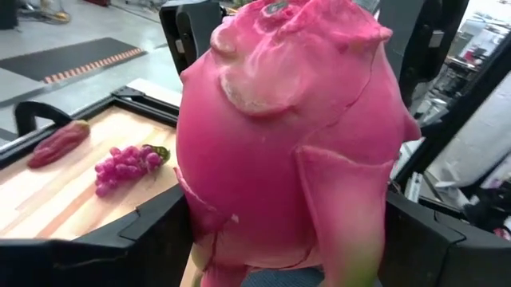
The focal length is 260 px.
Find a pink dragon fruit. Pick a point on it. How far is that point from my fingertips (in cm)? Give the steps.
Where the fingertips would meet: at (281, 190), depth ≈ 11.0 cm
Pink dragon fruit: at (297, 123), depth ≈ 6.9 cm
Ahead = object depth - fingertip depth = 6.9 - 11.0 = -4.1 cm
Right of the fingertips ≈ 0.1 cm
Down from the fingertips ≈ -2.5 cm
Distance = sqrt(ahead^2 + right^2 + down^2) = sqrt((-4.1)^2 + 0.1^2 + (-2.5)^2) = 4.8 cm
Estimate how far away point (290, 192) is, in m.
0.07
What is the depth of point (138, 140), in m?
0.56
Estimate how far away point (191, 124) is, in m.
0.08
